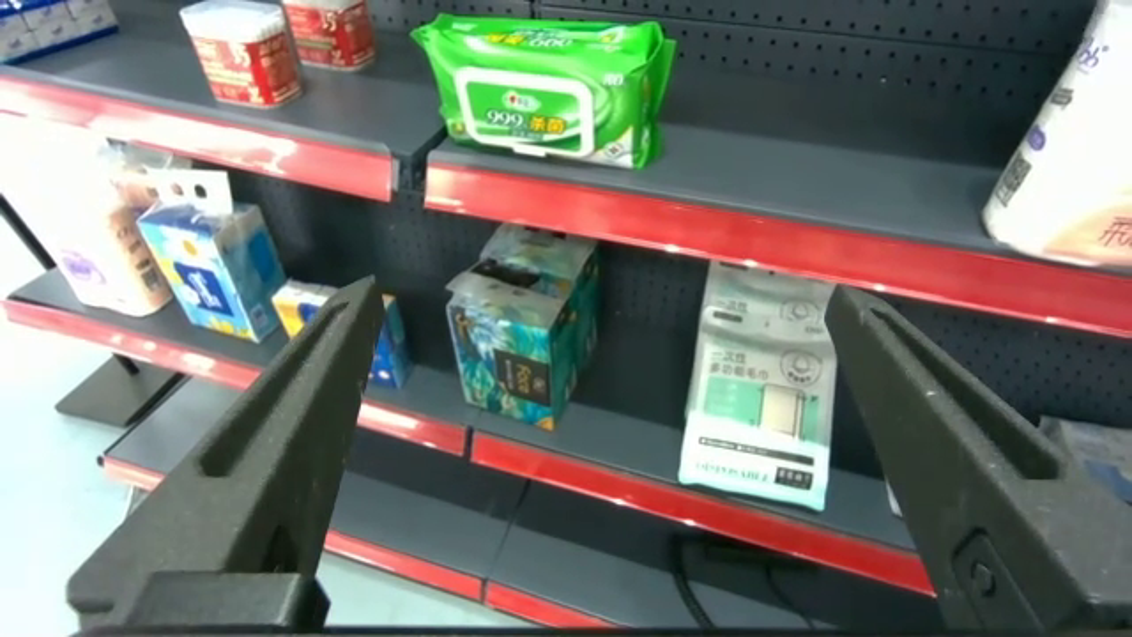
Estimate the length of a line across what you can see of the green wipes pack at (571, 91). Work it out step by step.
Physical size ≈ 18.2 cm
Edges: (439, 86), (661, 96)
Size in pixels = √((661 - 439)² + (96 - 86)²) = 222 px
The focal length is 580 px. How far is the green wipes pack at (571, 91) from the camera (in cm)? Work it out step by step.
Distance = focal length × physical size / size in pixels = 580 × 18.2 / 222 = 47.5 cm
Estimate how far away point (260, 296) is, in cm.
83.7
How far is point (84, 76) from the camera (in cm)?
59.5
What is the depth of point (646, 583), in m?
0.971
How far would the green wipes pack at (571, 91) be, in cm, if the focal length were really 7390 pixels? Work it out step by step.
Distance = focal length × physical size / size in pixels = 7390 × 18.2 / 222 = 605.8 cm
